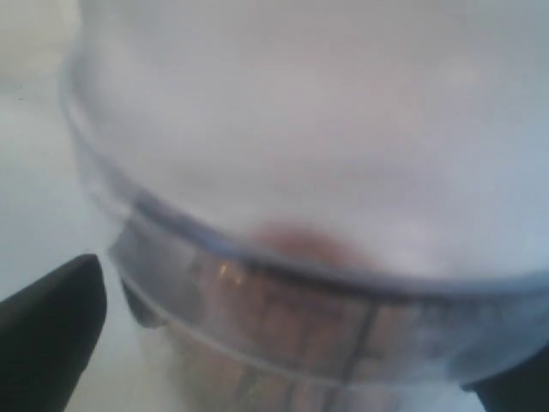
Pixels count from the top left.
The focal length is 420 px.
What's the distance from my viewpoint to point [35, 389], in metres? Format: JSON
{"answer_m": 0.088}
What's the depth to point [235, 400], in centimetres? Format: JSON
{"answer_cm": 17.7}
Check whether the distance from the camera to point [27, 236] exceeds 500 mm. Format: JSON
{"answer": false}
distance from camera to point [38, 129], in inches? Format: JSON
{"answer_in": 11.8}
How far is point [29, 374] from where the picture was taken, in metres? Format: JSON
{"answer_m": 0.085}
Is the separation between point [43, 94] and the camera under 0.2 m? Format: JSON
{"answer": false}
